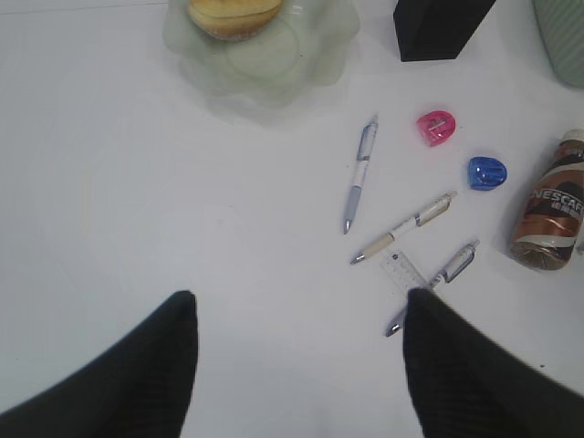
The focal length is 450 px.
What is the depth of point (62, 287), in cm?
46.1
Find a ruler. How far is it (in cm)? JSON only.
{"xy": [398, 266], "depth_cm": 48.7}
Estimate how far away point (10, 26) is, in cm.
53.7
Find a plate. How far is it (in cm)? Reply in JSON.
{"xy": [301, 50], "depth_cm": 55.1}
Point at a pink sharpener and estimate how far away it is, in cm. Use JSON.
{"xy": [436, 125], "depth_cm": 52.1}
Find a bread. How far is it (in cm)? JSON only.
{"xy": [232, 20], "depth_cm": 49.9}
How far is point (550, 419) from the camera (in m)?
0.065
